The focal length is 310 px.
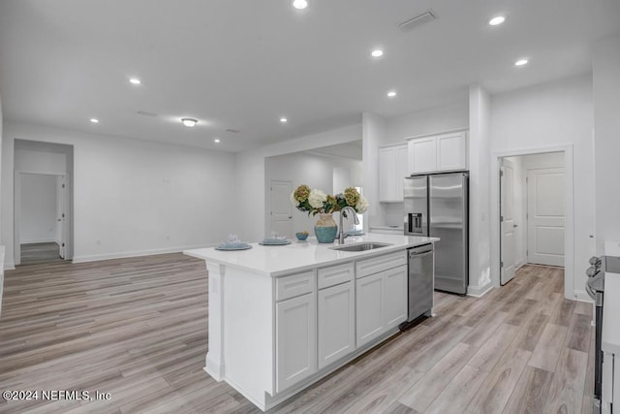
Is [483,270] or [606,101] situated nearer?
[606,101]

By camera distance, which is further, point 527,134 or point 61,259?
point 61,259

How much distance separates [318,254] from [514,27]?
2.85 meters

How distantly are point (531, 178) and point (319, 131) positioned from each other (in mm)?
4568

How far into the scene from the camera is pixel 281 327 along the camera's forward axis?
6.20ft

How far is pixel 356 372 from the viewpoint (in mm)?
2352

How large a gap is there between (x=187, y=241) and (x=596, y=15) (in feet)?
29.1

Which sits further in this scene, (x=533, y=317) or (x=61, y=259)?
(x=61, y=259)

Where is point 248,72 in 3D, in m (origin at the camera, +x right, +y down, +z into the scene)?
(-0.78, -1.71, 4.01)

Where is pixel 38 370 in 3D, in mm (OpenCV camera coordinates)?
(-2094, 1262, 2426)

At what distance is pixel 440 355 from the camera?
2637 millimetres

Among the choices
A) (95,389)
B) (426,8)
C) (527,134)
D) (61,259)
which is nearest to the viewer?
(95,389)

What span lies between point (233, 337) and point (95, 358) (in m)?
1.40

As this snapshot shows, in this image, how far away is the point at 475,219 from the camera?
449 cm

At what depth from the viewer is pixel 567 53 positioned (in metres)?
3.53

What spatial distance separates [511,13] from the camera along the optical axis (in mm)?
2756

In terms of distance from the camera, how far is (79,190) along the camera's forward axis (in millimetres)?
7008

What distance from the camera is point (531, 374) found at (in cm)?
233

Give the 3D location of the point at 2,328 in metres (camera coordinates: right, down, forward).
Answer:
(-3.17, 1.25, 3.25)

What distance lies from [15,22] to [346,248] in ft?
12.1

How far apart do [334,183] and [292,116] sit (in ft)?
14.6

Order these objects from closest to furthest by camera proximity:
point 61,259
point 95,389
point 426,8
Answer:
point 95,389 → point 426,8 → point 61,259

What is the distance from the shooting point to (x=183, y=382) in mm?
2250
